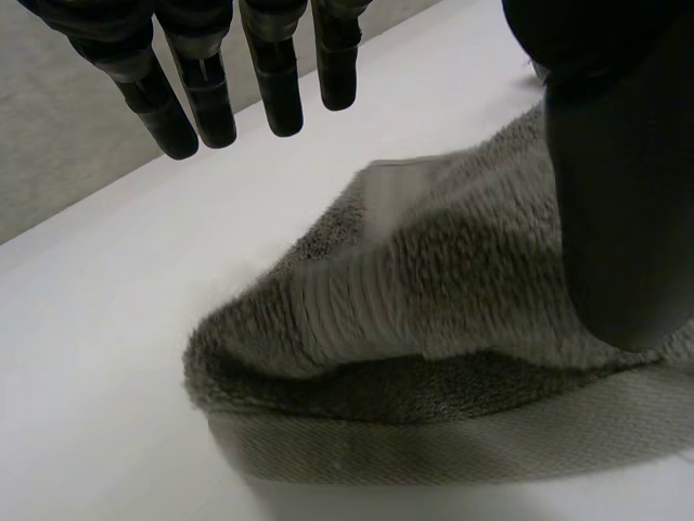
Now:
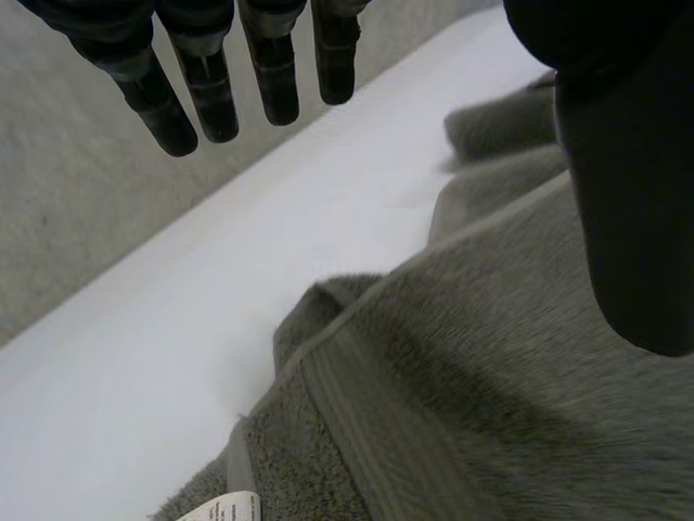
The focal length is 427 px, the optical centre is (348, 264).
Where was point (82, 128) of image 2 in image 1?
[36, 56]
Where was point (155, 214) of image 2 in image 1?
[114, 160]
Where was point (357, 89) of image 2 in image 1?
hidden
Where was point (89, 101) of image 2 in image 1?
[44, 27]
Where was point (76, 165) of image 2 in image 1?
[27, 96]
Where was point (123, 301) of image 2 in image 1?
[61, 243]
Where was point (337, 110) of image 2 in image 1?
hidden
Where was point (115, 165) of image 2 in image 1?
[72, 102]
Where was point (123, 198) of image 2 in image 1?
[79, 138]
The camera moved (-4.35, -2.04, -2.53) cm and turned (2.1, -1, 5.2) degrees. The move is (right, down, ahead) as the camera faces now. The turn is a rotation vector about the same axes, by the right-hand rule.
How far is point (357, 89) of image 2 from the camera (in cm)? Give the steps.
In image 1: hidden, so can't triangulate
Depth: about 79.2 cm
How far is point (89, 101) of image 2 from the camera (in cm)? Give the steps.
In image 1: (44, 27)
Lens distortion: small
With the camera's turn undone = (44, 27) rotated by (-2.1, 1, -5.2) degrees = (42, 77)
Disparity in x = 42 - 89 = -47 px
Pixels from centre = 42 - 348 = -306 px
Depth = (focal length * move right - pixels from centre * move ahead) / disparity = (427 * (-4.35) - (-306) * (-2.53)) / (-47) = (-1857.45 - 774.18) / (-47) = -2631.63 / (-47) = 56.0 cm
